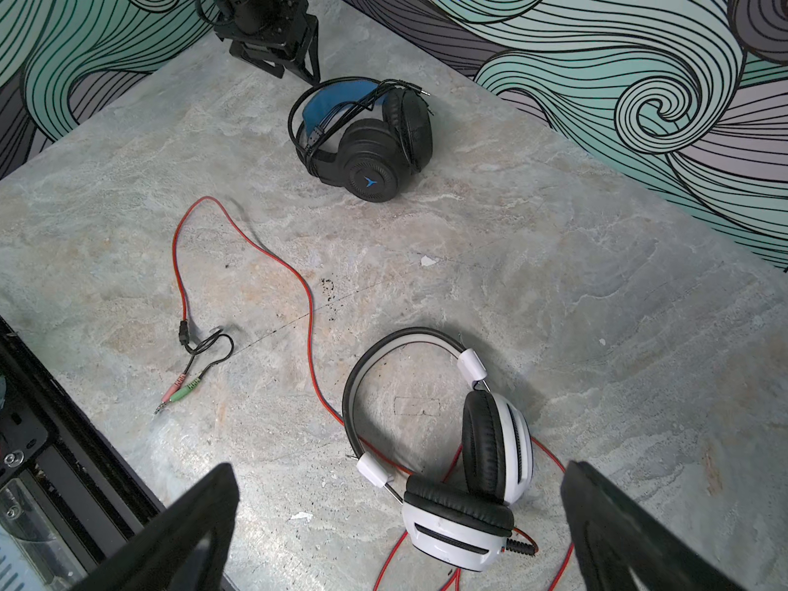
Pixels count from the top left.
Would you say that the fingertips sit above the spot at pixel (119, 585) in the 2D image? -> Yes.
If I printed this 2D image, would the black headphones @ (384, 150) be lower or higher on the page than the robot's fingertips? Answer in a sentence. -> In the 2D image, the black headphones @ (384, 150) appears higher than the robot's fingertips.
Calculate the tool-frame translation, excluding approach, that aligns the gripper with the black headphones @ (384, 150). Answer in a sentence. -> The gripper should go 1.3 cm to the left and 4.7 cm up.
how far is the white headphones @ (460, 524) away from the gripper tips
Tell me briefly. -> My estimate: 22.9 cm.
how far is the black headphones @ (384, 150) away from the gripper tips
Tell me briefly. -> My estimate: 37.9 cm.
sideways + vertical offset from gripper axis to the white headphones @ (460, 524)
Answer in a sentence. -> The in-plane displacement from the gripper axis to the white headphones @ (460, 524) amounts to 5.2 cm to the right and 19.8 cm down.
